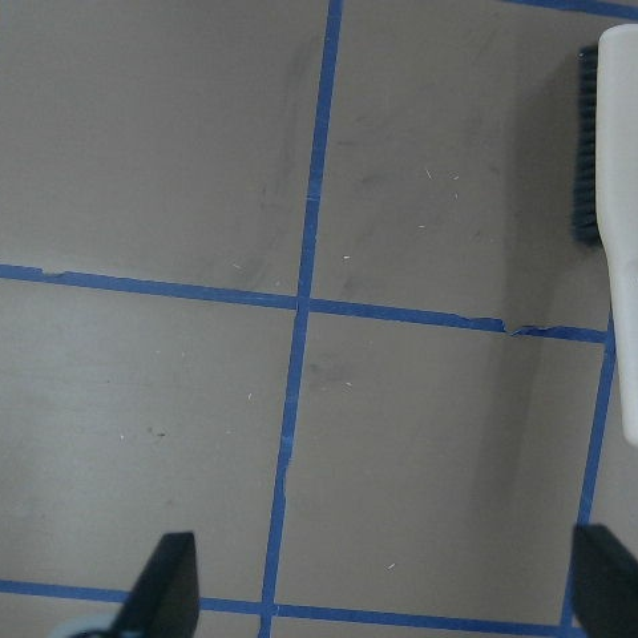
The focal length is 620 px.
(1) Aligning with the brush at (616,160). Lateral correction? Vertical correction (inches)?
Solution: right: 6.7 inches, then up: 5.4 inches
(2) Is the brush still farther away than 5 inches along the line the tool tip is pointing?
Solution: yes
